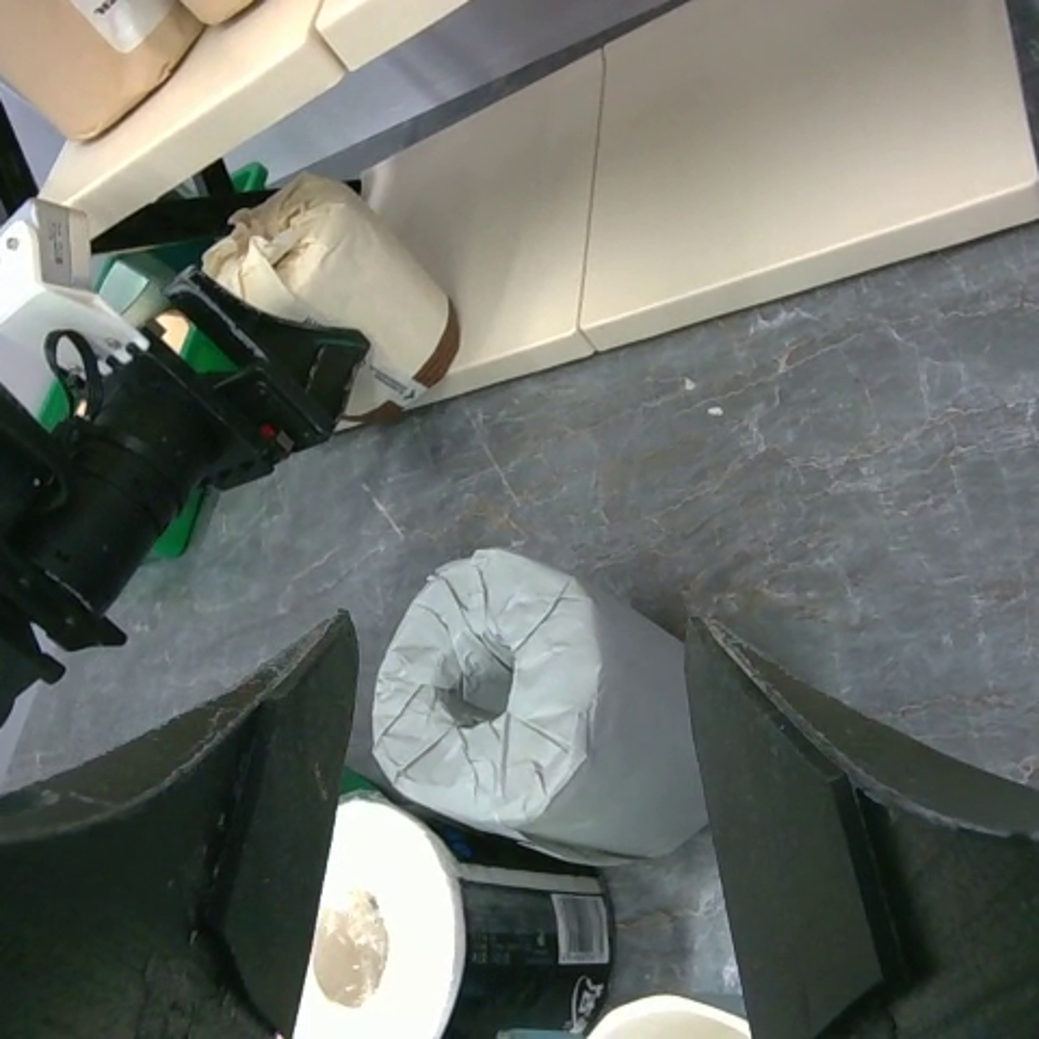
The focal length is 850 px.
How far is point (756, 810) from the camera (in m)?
0.10
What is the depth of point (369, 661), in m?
0.51
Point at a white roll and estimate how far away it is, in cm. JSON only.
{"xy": [531, 702], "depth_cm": 28.9}
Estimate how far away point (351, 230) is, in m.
0.47
